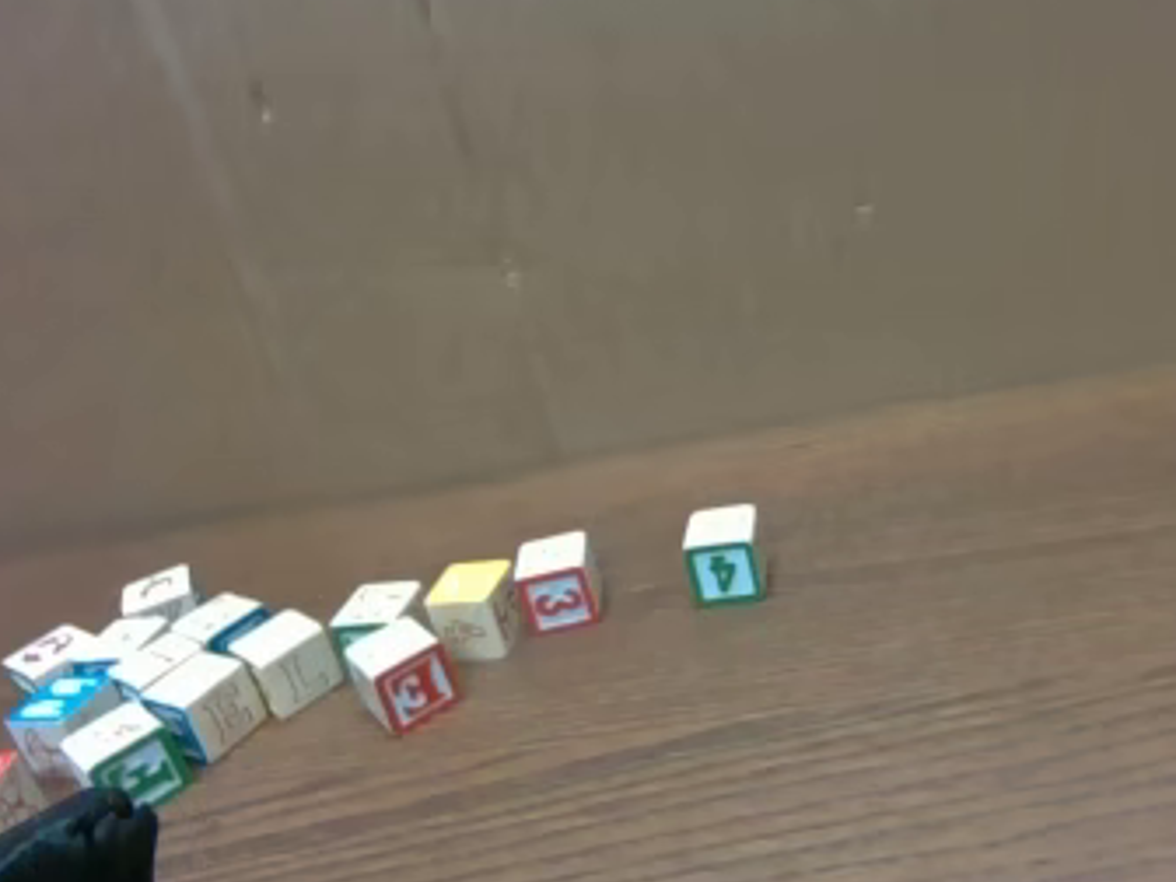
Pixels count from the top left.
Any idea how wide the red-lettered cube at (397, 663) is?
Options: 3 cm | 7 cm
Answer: 3 cm
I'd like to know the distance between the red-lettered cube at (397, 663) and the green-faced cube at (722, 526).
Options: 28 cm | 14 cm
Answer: 14 cm
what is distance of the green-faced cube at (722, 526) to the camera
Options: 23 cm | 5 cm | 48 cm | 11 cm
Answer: 48 cm
